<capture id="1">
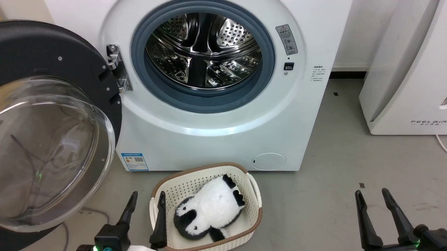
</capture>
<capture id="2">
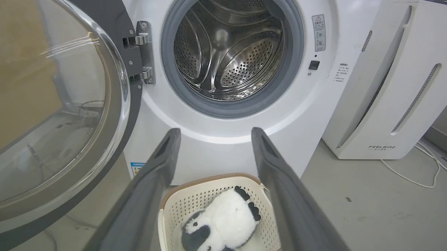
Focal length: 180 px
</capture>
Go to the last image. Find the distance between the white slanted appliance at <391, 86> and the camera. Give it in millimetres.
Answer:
655mm
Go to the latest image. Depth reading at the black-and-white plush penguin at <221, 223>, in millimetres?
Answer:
471mm
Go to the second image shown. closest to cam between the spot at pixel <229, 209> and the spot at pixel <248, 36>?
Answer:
the spot at pixel <229, 209>
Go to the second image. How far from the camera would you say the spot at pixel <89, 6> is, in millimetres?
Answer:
252mm
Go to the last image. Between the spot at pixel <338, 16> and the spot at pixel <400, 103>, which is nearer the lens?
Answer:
the spot at pixel <338, 16>
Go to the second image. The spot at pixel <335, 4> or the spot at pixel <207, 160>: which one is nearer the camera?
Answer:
the spot at pixel <335, 4>
